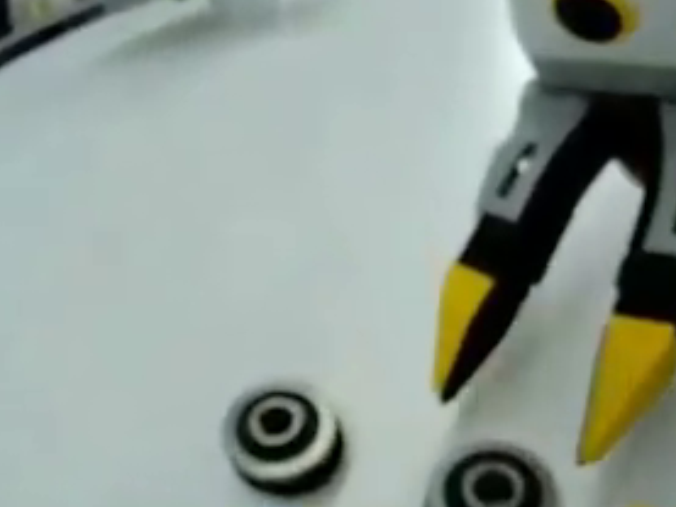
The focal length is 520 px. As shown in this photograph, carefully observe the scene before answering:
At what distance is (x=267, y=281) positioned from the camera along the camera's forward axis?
0.268 meters

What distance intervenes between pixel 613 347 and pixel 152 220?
0.286 meters

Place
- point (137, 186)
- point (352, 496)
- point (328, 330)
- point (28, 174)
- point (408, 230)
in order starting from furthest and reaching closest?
point (28, 174) → point (137, 186) → point (408, 230) → point (328, 330) → point (352, 496)

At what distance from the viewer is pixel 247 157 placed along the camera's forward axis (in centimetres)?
38.0

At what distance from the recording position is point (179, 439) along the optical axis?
19.8 cm

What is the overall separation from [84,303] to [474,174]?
256mm

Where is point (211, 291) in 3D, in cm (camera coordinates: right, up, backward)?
(-6.8, -1.9, -26.8)

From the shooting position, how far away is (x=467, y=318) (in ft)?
0.576

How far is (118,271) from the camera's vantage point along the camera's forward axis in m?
0.290

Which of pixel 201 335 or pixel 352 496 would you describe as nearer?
pixel 352 496

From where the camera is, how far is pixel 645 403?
0.430ft

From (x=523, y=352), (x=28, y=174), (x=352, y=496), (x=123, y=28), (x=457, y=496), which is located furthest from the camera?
(x=123, y=28)

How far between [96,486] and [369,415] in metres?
0.121

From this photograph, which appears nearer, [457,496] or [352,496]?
[457,496]

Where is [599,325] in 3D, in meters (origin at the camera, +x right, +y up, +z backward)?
(0.120, -0.033, -0.217)

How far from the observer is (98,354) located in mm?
241

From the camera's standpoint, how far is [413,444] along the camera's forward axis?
185 mm

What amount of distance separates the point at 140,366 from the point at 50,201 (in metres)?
0.224

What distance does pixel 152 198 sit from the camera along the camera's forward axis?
0.350m

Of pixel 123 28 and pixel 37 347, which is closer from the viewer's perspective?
pixel 37 347

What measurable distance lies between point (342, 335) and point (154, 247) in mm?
141

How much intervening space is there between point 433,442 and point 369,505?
0.035 m

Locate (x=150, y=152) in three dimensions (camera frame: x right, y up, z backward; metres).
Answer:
(-0.161, 0.084, -0.413)
